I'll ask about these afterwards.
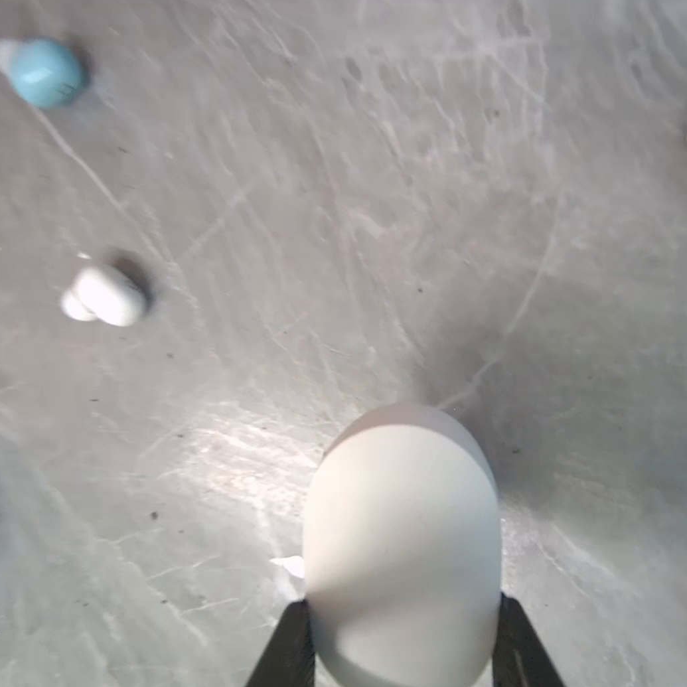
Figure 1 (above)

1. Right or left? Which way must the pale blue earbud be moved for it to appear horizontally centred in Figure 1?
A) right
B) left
A
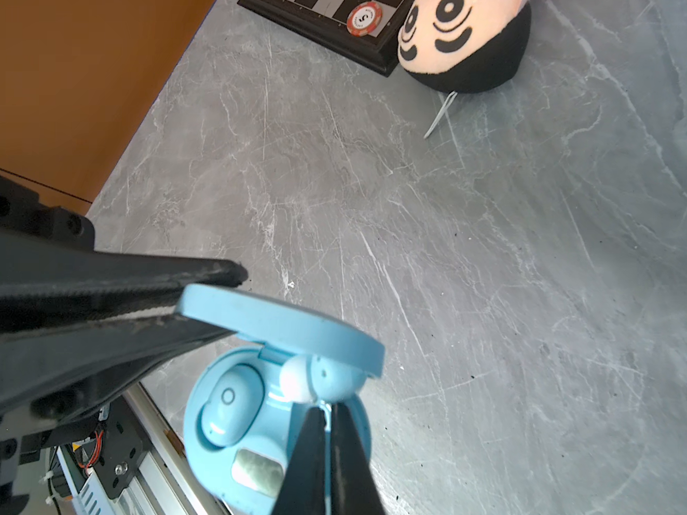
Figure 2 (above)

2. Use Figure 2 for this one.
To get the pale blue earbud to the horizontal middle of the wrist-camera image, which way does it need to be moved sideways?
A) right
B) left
A
